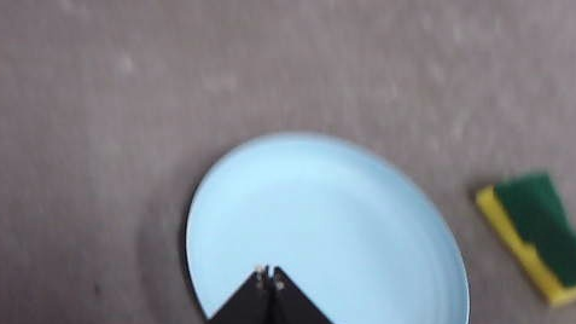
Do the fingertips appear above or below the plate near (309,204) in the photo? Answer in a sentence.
The fingertips appear below the plate near (309,204) in the photo.
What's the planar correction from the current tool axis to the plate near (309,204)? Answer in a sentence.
The gripper should go 31 mm to the right and 96 mm down.
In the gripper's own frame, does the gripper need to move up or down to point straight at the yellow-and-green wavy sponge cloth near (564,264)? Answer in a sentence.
The gripper should go down.
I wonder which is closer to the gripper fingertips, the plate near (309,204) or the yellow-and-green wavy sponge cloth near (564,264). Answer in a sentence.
The plate is nearest.
